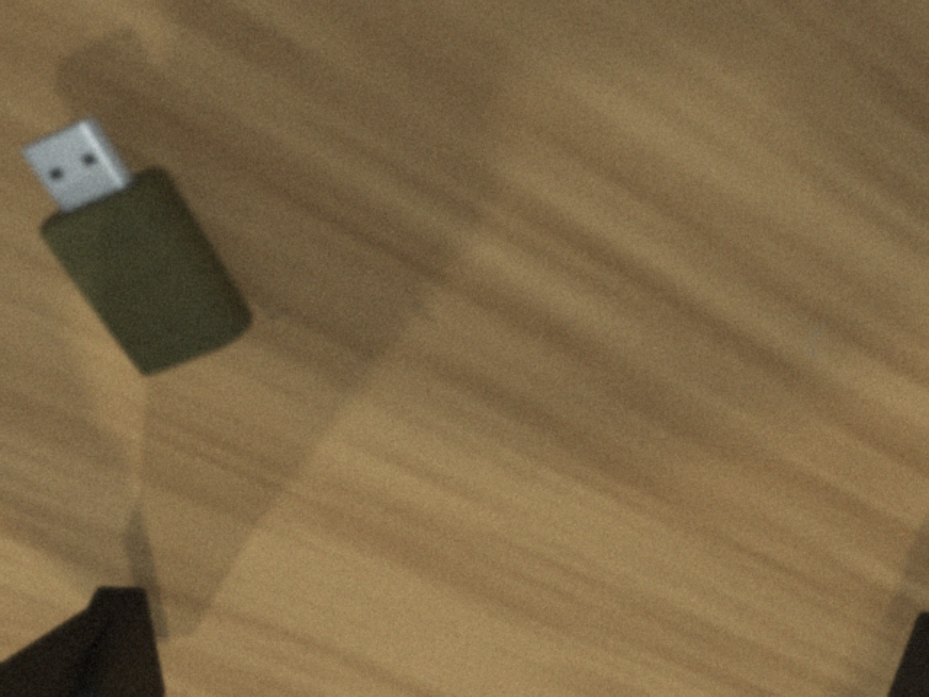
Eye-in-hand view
Does the plug near (135, 250) lie left or right of the jaws? Left.
Please identify which of the spot at pixel (896, 177) and the spot at pixel (775, 658) is closest to the gripper fingertips. The spot at pixel (775, 658).
Estimate how much forward motion is left before the fingertips draw level with the spot at pixel (806, 414). Report lengths in cm. 0.6 cm.
From the jaws, how far left or right is the spot at pixel (806, 414) (cm)? Right by 3.3 cm.
Figure out if the end effector must move up or down in its own image frame to point at the plug near (135, 250). Up.
